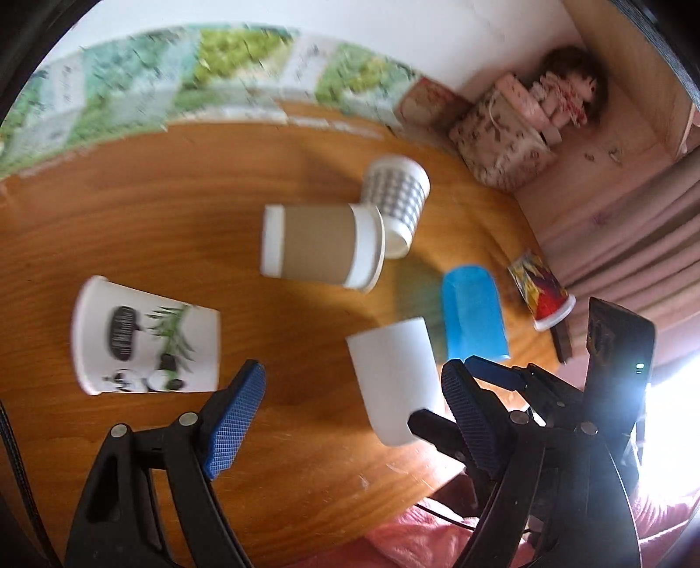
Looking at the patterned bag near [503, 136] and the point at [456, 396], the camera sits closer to the point at [456, 396].
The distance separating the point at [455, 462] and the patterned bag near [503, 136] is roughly 52.4 centimetres.
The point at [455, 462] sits 22.9 centimetres from the camera.
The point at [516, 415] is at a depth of 6.8 centimetres.
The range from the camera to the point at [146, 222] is 17.6 centimetres.
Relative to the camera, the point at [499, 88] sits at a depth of 34.0 centimetres.
